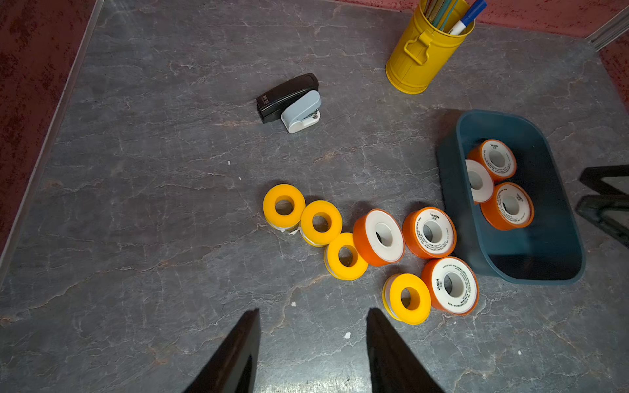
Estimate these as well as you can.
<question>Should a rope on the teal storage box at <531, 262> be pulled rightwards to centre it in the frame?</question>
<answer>No</answer>
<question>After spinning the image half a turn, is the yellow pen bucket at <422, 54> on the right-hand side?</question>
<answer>No</answer>
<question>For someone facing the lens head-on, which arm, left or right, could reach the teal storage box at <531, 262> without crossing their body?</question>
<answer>Left</answer>
